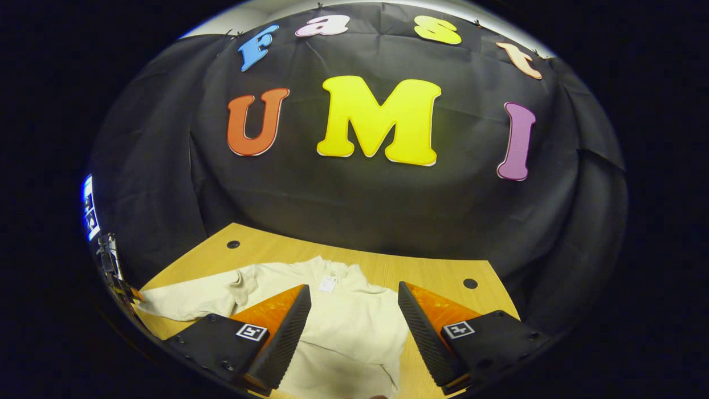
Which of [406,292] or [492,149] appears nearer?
[406,292]

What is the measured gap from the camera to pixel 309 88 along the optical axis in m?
0.488

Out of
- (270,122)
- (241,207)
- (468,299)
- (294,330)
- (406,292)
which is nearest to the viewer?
(294,330)

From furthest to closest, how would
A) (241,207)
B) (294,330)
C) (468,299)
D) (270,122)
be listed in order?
(241,207) → (270,122) → (468,299) → (294,330)

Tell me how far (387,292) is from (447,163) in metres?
0.456

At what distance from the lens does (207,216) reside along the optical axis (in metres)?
0.783

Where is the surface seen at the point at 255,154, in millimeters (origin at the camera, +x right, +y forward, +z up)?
(-374, 604, 195)

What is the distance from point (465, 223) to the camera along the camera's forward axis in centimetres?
54.6

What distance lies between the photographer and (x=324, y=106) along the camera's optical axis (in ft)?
1.664

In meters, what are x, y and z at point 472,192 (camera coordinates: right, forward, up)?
(0.378, 0.501, 0.027)

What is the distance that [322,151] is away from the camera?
0.554 meters

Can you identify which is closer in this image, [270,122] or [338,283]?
[338,283]

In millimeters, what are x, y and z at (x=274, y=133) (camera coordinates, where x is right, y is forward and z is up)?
(-279, 563, 267)

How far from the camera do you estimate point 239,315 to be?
0.077m

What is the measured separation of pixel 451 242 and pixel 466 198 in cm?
19.6

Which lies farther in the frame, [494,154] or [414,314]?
[494,154]

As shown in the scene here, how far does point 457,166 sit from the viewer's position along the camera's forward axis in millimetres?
484

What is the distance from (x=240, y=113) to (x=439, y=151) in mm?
756

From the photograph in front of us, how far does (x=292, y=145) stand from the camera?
56.5 cm

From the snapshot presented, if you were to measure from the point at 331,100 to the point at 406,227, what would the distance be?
1.744ft

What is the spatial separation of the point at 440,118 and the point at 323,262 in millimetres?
622

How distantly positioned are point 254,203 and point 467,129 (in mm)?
830

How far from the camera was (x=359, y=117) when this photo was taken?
1.639 ft
